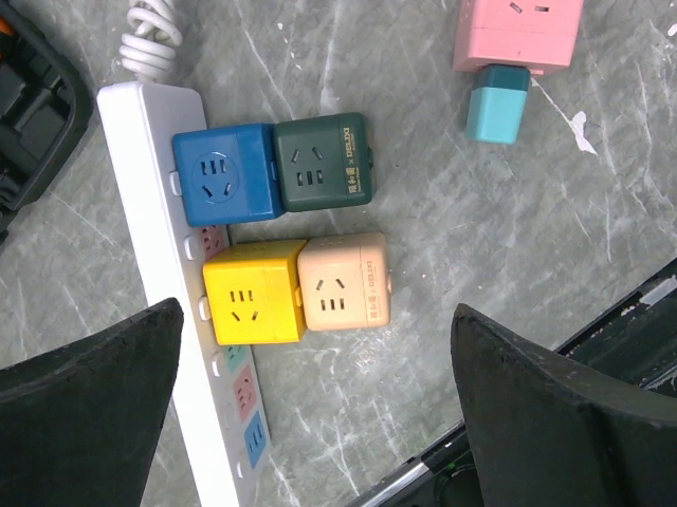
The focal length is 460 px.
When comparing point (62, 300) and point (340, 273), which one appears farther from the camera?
point (62, 300)

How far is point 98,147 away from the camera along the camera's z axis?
346mm

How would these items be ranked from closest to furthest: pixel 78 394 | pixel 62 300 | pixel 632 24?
pixel 78 394 < pixel 632 24 < pixel 62 300

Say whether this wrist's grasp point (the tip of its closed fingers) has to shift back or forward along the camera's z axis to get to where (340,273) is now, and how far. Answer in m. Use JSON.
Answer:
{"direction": "forward", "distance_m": 0.150}

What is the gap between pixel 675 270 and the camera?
1.126ft

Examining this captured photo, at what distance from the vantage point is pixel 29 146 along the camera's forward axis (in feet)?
1.06

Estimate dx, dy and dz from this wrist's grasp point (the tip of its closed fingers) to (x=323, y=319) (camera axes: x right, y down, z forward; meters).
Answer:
(-0.003, 0.026, 0.159)

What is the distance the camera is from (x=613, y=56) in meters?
0.31

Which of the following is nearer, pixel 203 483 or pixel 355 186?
pixel 355 186

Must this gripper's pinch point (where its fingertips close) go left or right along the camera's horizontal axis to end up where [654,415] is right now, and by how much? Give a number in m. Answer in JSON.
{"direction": "right", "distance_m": 0.049}

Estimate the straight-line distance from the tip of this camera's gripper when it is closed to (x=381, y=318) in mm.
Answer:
161

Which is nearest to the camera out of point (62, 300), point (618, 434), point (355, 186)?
point (618, 434)

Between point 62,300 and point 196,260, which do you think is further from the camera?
point 62,300

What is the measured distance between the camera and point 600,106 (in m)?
0.32

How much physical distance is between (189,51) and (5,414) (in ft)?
1.03

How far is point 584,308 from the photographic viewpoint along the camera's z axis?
0.35 metres

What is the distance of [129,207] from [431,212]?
20.8 centimetres

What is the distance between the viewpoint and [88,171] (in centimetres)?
35.2

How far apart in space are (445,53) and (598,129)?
121 mm

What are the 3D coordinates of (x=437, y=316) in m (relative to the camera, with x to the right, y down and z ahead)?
(0.079, 0.050, 0.364)

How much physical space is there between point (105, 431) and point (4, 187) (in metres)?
0.32

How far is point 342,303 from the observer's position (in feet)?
1.00

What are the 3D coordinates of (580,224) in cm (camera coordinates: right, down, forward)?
(18.0, -2.2, 33.9)

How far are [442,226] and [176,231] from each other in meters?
0.19

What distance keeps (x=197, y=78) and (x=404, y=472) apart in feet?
1.19

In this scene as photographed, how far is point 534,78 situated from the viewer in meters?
0.32

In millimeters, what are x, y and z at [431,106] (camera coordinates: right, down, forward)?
(66, -105, 325)
